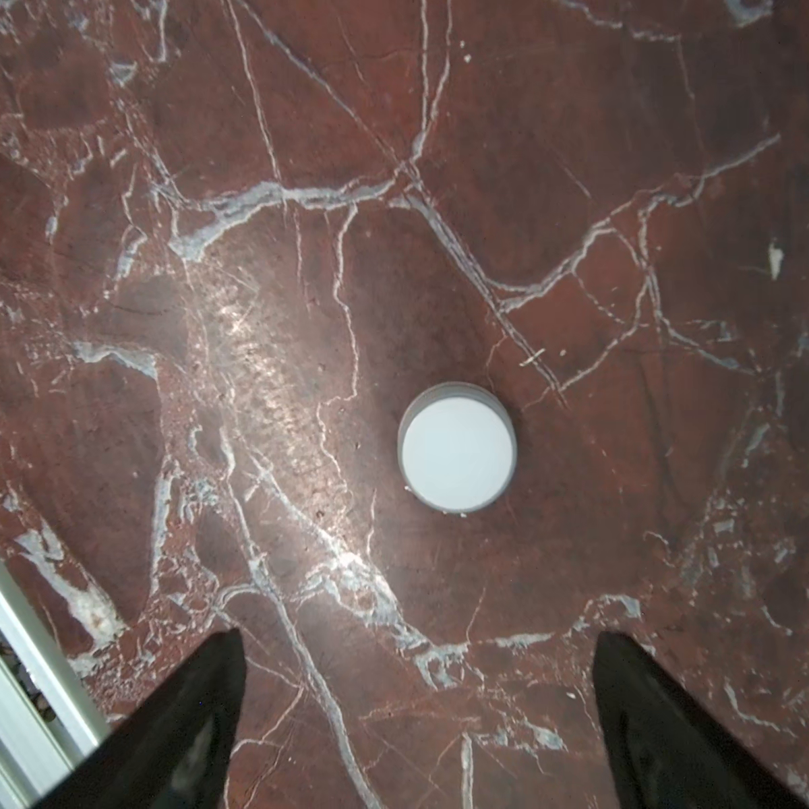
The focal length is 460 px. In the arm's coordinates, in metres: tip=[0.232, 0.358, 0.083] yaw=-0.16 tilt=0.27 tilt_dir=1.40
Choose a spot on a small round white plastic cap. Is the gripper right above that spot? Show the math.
Small round white plastic cap: pixel (458, 449)
Spot straight below the gripper: (416, 506)
Error right in the image ≈ 0.014 m
Error up in the image ≈ 0.025 m
Image right, in the arm's axes = (cos(yaw), sin(yaw)) = (cos(-0.16), sin(-0.16)) = (0.987, -0.159)
Image up, in the arm's axes = (-sin(yaw), cos(yaw)) = (0.159, 0.987)
Move = error right × image right + error up × image up = 0.014 × (0.987, -0.159) + 0.025 × (0.159, 0.987) = (0.018, 0.022) m
Target = tip + move = (0.232, 0.358) + (0.018, 0.022) = (0.250, 0.380) m
Distance to move = √(0.018² + 0.022²) = 0.028 m
Lined up (within 0.02 m)? 0.028 ≥ 0.02, so no
